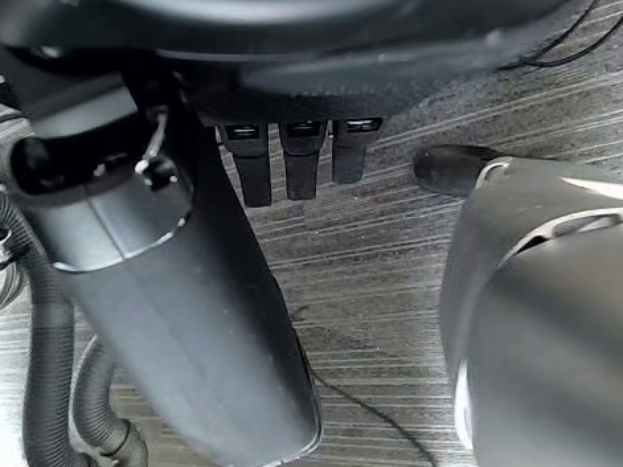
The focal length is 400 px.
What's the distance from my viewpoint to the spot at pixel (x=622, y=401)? 0.149 meters.
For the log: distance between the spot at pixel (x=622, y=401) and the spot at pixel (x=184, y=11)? 0.180 meters.
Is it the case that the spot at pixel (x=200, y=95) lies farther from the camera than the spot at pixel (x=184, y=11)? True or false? True.
